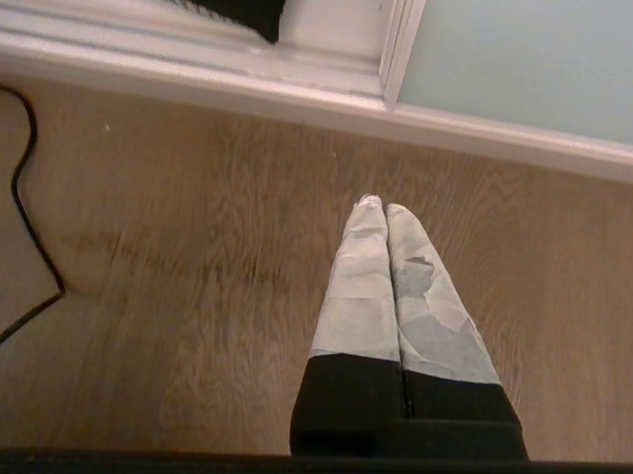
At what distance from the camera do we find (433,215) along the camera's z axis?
27.94 inches

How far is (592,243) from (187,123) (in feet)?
2.400

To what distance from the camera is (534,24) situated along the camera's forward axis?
47.2cm

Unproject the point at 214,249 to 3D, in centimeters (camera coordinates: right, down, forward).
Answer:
(-16.2, 2.0, 69.9)

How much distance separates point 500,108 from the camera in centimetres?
62.7

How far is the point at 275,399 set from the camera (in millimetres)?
640

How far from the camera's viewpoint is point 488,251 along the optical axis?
697 millimetres

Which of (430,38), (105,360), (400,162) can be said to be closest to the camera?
(430,38)

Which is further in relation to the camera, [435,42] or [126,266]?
[126,266]

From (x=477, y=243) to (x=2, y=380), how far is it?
760mm

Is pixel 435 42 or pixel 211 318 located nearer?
pixel 435 42

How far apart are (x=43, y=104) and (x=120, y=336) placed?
16.93 inches

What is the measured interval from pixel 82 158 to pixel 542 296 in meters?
0.803

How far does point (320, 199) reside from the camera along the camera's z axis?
0.719 metres

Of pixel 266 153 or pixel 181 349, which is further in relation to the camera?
pixel 266 153

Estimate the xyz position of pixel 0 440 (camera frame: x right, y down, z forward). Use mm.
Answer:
(-446, 288, 626)

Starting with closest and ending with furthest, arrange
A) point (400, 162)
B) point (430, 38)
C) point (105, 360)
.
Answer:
1. point (430, 38)
2. point (105, 360)
3. point (400, 162)

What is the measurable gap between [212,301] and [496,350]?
1.495 feet

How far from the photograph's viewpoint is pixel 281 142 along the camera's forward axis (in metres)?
0.745

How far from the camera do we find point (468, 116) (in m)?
0.663

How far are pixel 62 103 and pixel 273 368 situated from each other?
58.6 cm

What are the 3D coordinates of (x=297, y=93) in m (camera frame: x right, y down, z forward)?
(-0.030, -0.230, 0.688)

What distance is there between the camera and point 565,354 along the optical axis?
2.155 feet
